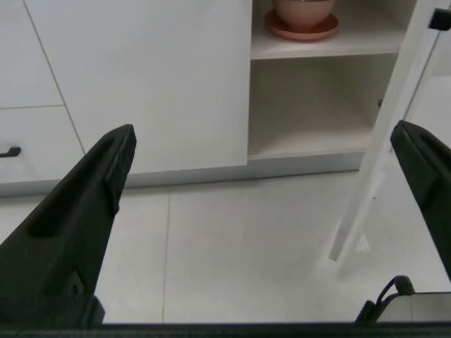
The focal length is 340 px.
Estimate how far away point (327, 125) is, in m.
0.98
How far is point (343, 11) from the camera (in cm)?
84.8
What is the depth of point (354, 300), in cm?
73.5
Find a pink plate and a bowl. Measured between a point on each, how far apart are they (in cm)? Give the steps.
Pink plate: at (324, 29), depth ≈ 75.1 cm
Bowl: at (299, 10), depth ≈ 72.3 cm
Offset across the image ≈ 6.7 cm
Depth offset = 75.1 - 72.3 = 2.8 cm
Straight-line distance = √(offset across the image² + depth offset²) = √(6.7² + 2.8²) = 7.3 cm
